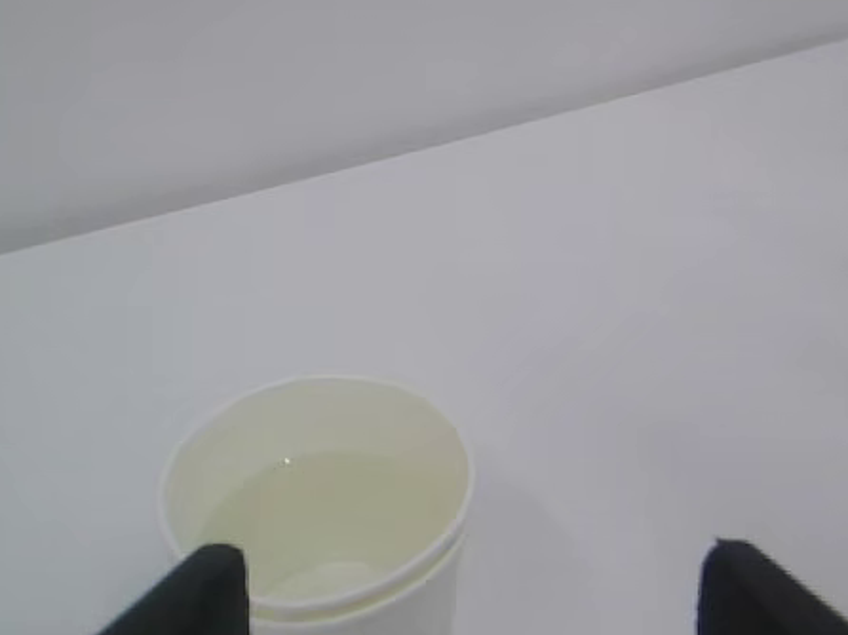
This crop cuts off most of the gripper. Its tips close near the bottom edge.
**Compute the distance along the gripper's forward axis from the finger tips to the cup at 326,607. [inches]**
2 inches

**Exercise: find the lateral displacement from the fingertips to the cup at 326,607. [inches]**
left by 1 inch

